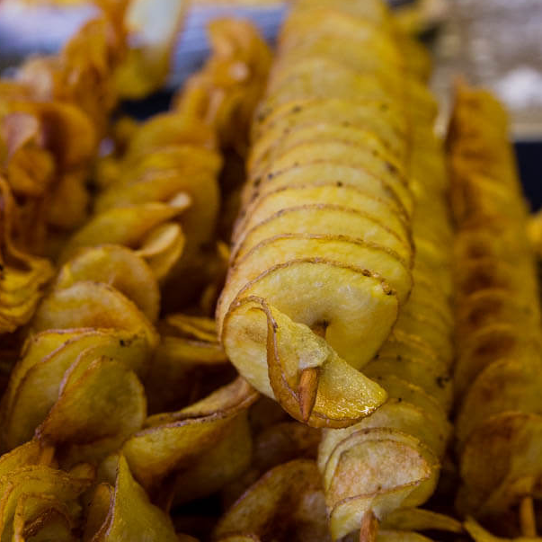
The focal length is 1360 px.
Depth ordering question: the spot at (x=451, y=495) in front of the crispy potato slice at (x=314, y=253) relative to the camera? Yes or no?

No

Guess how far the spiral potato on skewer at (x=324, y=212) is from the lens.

Approximately 413 millimeters

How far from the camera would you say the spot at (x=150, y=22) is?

Approximately 666 millimeters

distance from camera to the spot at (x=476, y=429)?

Approximately 459 millimeters

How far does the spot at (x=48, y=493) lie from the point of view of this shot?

Approximately 403 millimeters

